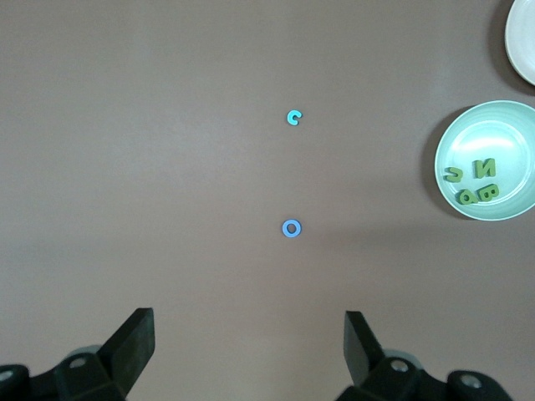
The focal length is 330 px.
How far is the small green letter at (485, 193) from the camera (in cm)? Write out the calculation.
Physical size ~ 3.3 cm
Edge pixels: (479, 197), (497, 188)
Apparent size = sqrt((497 - 479)**2 + (197 - 188)**2) = 20 px
Depth = focal length * physical size / apparent size = 330 * 3.3 / 20 = 54.5 cm
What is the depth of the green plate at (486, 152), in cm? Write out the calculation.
Physical size ~ 19.4 cm
Edge pixels: (484, 103), (484, 220)
Apparent size = 220 - 103 = 117 px
Depth = focal length * physical size / apparent size = 330 * 19.4 / 117 = 54.7 cm
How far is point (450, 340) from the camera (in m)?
0.60
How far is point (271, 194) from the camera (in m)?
0.59
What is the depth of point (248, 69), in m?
0.56
